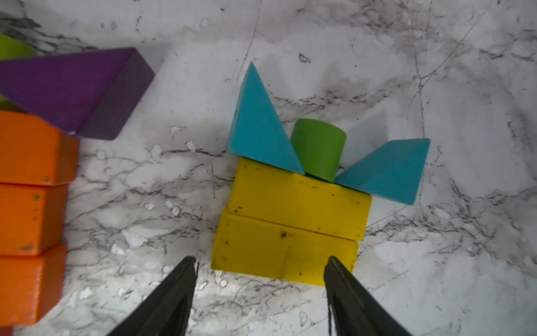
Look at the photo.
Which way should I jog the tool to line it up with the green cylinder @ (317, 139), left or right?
Right

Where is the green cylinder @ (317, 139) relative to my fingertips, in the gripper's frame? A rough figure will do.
Right by 3 cm / up by 5 cm / forward by 4 cm

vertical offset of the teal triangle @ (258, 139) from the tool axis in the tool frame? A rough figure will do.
Up by 6 cm

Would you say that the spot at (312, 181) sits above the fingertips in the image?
Yes

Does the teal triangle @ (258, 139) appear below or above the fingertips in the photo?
Above

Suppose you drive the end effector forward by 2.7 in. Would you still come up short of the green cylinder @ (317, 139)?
No

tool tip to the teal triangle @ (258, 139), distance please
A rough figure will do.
6 cm

